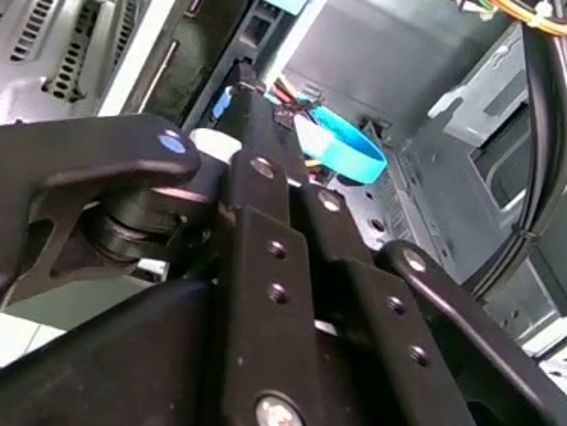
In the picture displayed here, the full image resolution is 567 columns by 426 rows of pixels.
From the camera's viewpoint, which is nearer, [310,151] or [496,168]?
[310,151]

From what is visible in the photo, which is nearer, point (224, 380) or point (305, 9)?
point (224, 380)

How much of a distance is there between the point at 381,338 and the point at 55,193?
0.169ft

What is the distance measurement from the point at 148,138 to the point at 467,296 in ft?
0.22

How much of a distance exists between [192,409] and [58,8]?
219mm

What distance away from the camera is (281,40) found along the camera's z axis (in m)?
0.16

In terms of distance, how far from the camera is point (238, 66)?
0.540ft

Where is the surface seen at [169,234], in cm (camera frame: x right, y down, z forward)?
(-2.1, 0.4, 11.0)

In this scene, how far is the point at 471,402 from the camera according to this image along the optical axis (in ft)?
0.37

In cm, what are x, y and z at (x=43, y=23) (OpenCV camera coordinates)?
(-9.5, -7.5, 22.5)

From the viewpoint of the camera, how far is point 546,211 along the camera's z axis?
246 millimetres

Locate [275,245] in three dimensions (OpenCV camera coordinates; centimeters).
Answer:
(-0.1, 0.5, 9.5)

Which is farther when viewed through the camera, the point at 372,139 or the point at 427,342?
the point at 372,139

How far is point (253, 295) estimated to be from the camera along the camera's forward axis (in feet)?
0.27

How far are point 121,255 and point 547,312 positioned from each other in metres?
0.20

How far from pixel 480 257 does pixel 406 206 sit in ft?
0.15

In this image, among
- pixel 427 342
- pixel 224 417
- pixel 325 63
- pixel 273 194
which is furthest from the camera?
pixel 325 63

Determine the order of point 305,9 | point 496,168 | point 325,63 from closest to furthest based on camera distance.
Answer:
point 305,9 → point 325,63 → point 496,168

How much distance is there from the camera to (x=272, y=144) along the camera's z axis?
135 mm

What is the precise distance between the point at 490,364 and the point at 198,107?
105 mm

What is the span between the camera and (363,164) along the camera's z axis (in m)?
0.18

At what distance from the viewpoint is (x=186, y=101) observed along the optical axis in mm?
172

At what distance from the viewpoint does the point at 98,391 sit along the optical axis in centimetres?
6.5
